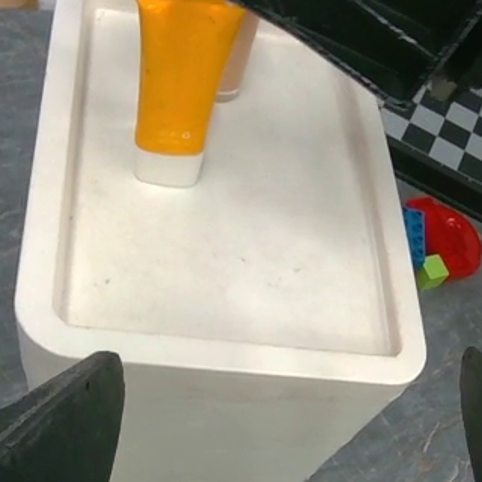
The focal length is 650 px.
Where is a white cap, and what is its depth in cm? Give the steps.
Position in the image: (161, 169)
Edge pixels: (136, 166), (201, 170)
Size in the image = sqrt((201 - 136)**2 + (170 - 166)**2) = 65 px
True size ~ 3.3 cm
Depth = focal length * true size / size in the image = 650 * 3.3 / 65 = 33.0 cm
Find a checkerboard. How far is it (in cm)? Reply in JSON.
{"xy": [463, 131], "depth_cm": 75.9}
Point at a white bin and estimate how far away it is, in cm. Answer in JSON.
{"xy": [232, 277], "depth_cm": 33.5}
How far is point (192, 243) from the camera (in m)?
0.34
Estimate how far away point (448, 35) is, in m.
0.23
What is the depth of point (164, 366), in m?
0.27
